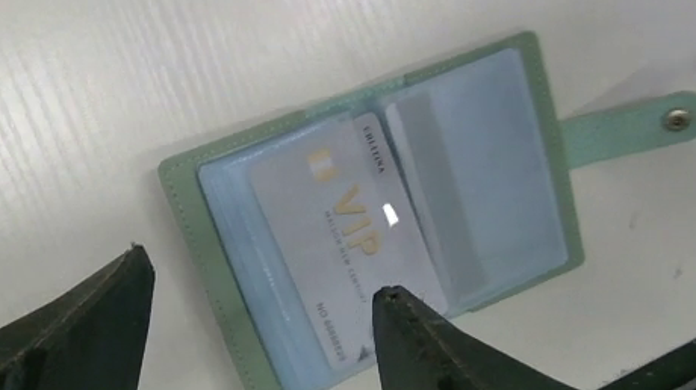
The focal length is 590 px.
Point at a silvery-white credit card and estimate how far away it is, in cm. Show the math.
Pixel: (336, 209)
Edges: (287, 268), (414, 214)
Size in the image = √((414 - 287)² + (268 - 214)²) = 138 px
Actual size ≈ 5.4 cm
Distance from the camera = focal length × actual size / size in the image = 590 × 5.4 / 138 = 23.1 cm
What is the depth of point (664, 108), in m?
0.257
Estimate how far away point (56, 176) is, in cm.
21.4
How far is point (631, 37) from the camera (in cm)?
25.0
